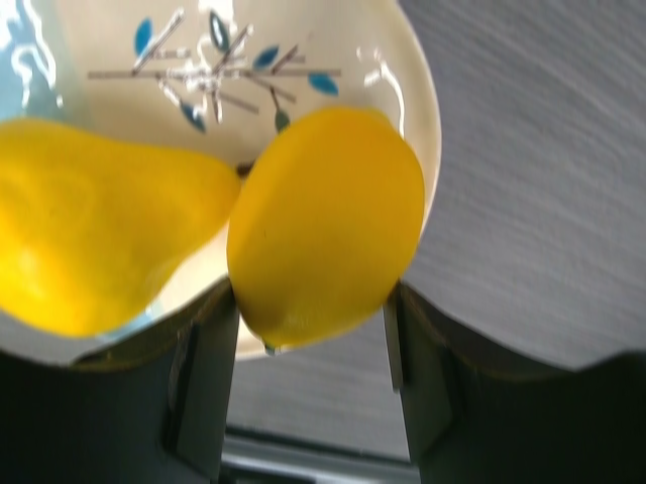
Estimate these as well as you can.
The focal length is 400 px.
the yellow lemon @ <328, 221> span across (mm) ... 60
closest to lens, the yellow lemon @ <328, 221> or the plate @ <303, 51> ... yellow lemon
